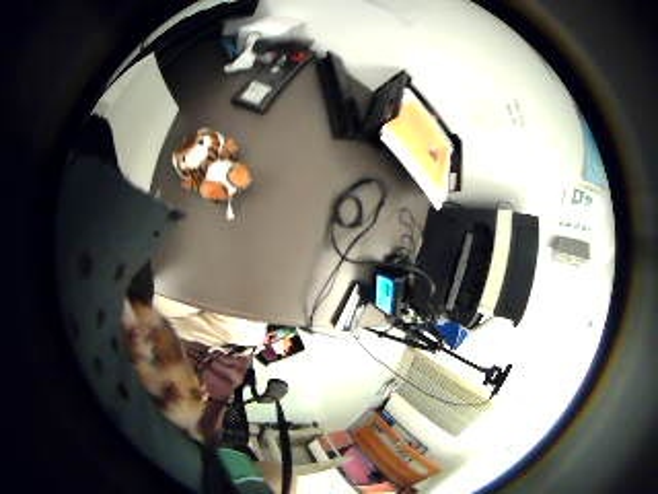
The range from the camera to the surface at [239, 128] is 25 cm.
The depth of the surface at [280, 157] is 30 cm.
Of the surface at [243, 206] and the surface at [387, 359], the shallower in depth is the surface at [243, 206].
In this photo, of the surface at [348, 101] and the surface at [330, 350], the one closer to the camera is the surface at [348, 101].
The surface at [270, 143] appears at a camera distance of 29 cm.
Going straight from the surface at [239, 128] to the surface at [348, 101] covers 27 cm.
